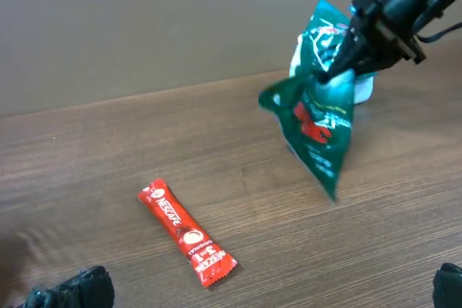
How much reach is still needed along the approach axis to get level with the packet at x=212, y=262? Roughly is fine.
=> 14 centimeters
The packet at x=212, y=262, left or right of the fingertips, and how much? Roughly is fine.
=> left 5 centimeters
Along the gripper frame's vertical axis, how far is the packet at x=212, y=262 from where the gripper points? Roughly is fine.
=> down 12 centimeters
